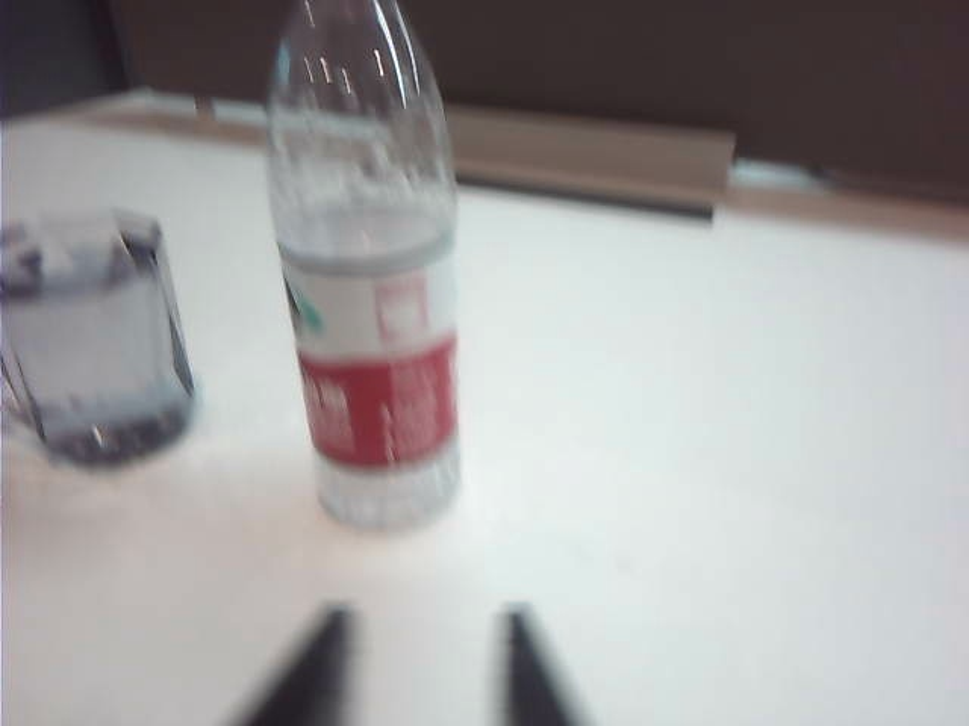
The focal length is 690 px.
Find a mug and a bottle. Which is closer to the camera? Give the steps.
Mug: pixel (91, 341), depth ≈ 28.6 cm
Bottle: pixel (371, 303), depth ≈ 23.1 cm
Comparison: 23.1 < 28.6
Closer: bottle
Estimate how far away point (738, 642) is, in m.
0.247
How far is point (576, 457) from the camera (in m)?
0.334
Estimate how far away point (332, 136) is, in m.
0.210
